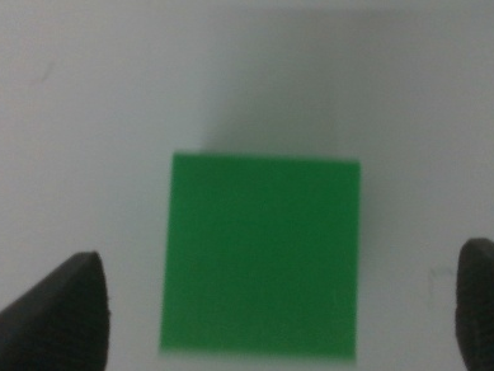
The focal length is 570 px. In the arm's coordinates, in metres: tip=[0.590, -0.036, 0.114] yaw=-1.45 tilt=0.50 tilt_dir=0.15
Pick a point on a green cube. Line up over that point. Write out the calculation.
Green cube: pixel (262, 253)
Going straight down, the gripper lands at: (290, 270)
Error right in the image ≈ -0.007 m
Error up in the image ≈ 0.005 m
Image right, in the arm's axes = (cos(yaw), sin(yaw)) = (cos(-1.45), sin(-1.45)) = (0.121, -0.993)
Image up, in the arm's axes = (-sin(yaw), cos(yaw)) = (0.993, 0.121)
Move = error right × image right + error up × image up = -0.007 × (0.121, -0.993) + 0.005 × (0.993, 0.121) = (0.004, 0.008) m
Goal = tip + move = (0.590, -0.036) + (0.004, 0.008) = (0.594, -0.028) m
Length of the move = √(0.004² + 0.008²) = 0.009 m
Lined up already (within 0.02 m)? 0.009 < 0.02, so yes
